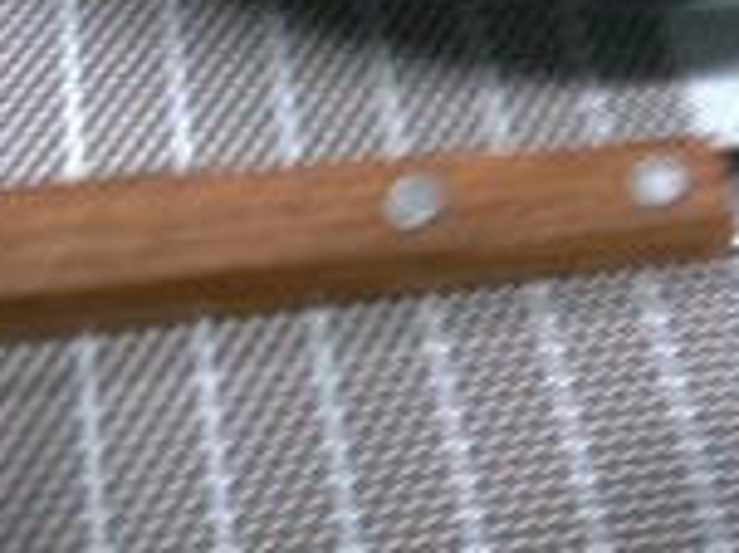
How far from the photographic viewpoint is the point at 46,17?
5.41 inches

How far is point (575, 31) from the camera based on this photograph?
14.0cm

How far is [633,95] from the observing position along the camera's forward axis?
13.6 centimetres

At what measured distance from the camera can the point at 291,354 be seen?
117mm

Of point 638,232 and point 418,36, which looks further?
point 418,36

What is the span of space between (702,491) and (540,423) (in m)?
0.02

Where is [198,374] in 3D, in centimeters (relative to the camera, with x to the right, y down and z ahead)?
(-1.9, 1.1, 11.6)

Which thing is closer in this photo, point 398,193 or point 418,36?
point 398,193

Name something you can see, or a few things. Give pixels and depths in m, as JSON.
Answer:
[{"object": "knife", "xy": [369, 227], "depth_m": 0.113}]

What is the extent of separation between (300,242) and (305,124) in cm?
2.5

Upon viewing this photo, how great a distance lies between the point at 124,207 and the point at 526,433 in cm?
4.9

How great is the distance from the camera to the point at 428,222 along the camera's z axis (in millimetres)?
114

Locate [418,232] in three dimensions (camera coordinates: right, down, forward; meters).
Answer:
(0.005, -0.004, 0.113)

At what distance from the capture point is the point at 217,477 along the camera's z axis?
0.11 m

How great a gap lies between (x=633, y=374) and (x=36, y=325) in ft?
0.21

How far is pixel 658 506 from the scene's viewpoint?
0.11 m

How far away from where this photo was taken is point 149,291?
0.11m
